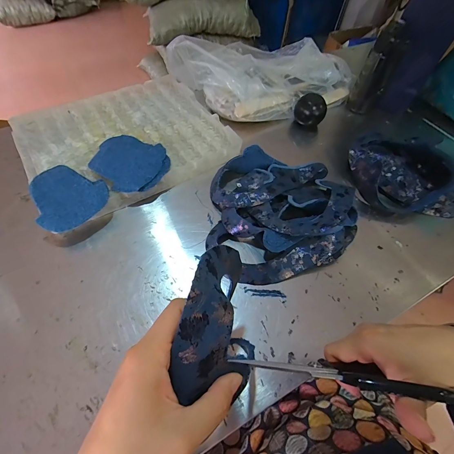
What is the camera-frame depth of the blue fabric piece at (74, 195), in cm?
49.4
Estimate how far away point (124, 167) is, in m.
0.538
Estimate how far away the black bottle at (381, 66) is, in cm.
66.5
